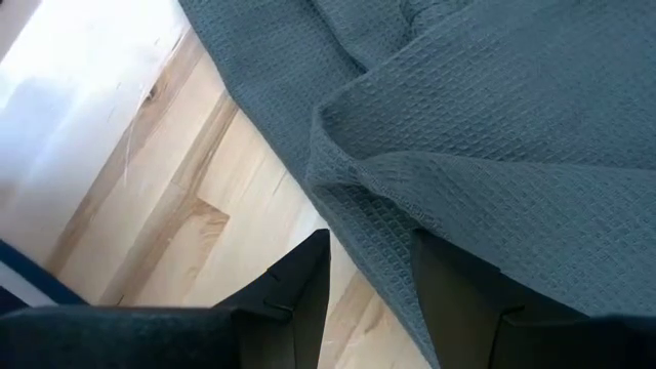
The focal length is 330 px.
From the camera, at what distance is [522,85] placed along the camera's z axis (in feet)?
0.543

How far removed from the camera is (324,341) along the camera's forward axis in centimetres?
17.1

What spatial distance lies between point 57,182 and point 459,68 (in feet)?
0.802

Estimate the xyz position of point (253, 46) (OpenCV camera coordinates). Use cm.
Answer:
(-4.6, -8.5, 19.6)

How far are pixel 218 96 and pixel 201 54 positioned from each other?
0.108 ft

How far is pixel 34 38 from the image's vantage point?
228mm

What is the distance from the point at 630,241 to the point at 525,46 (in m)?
0.106

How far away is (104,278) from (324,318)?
16.5 centimetres

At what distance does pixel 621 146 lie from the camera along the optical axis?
0.166m

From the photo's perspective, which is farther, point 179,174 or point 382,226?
point 179,174

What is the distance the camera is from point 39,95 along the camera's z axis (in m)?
0.219

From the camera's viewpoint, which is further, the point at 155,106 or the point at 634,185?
the point at 155,106

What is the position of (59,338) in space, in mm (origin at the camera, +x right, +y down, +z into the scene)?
(-30, 17, 36)

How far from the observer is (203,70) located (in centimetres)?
20.9

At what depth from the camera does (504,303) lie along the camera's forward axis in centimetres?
5.9

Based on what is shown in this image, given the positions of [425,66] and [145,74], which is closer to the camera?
[425,66]

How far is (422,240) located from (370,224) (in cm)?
4.7

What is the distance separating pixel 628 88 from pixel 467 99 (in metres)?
0.092

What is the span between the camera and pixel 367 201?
0.139 m

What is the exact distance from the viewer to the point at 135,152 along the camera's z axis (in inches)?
8.00

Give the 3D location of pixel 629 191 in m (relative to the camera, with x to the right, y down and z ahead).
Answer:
(0.139, 0.001, 0.152)
